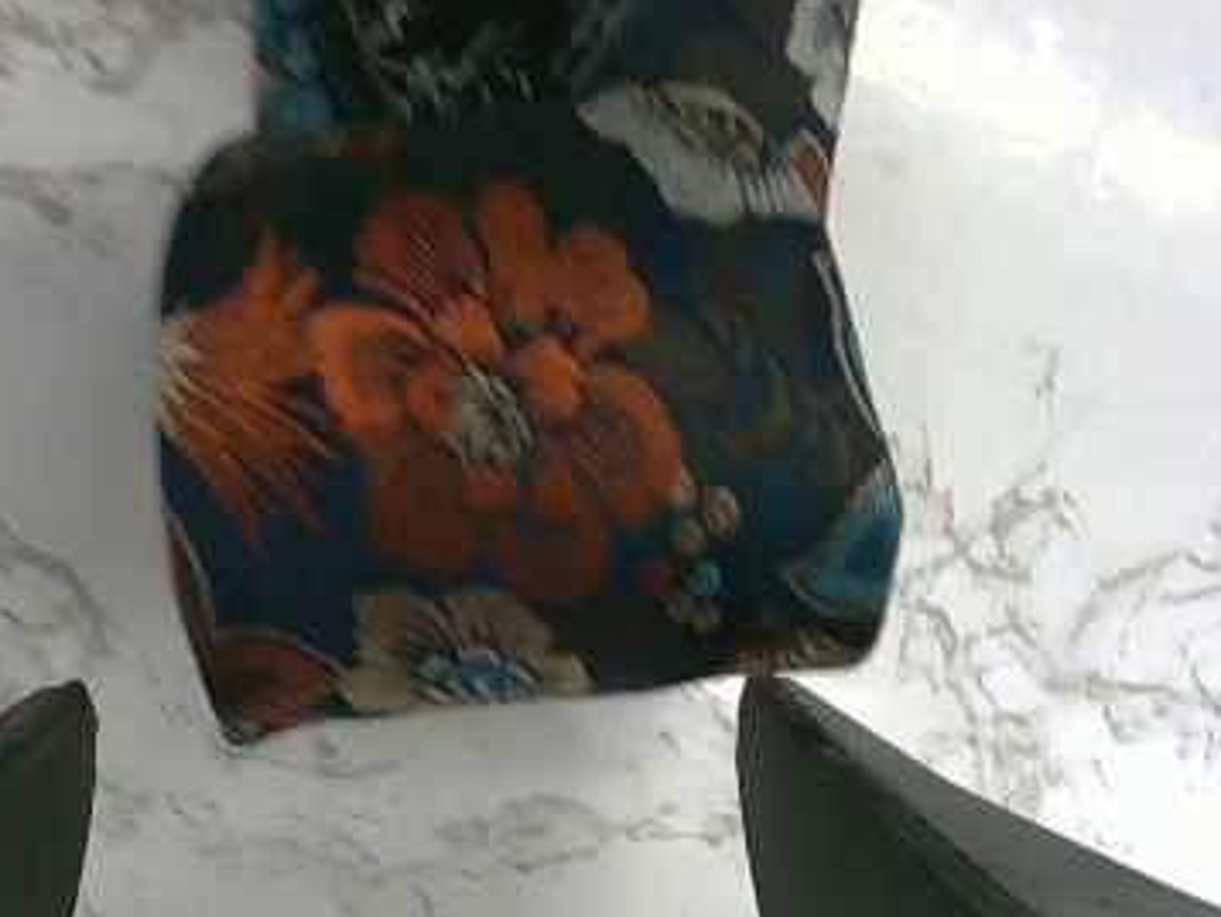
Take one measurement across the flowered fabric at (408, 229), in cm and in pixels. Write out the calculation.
Real size ~ 5.8 cm
Endpoints: (174, 232), (821, 226)
Size in pixels = sqrt((821 - 174)**2 + (232 - 226)**2) = 647 px
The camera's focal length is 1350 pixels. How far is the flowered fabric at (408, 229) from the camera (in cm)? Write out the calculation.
Distance = focal length * real size / size in pixels = 1350 * 5.8 / 647 = 12.1 cm
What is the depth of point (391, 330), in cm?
11.3
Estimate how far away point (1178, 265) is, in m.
0.167
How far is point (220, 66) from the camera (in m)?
0.153
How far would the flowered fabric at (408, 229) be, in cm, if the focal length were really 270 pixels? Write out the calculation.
Distance = focal length * real size / size in pixels = 270 * 5.8 / 647 = 2.4 cm
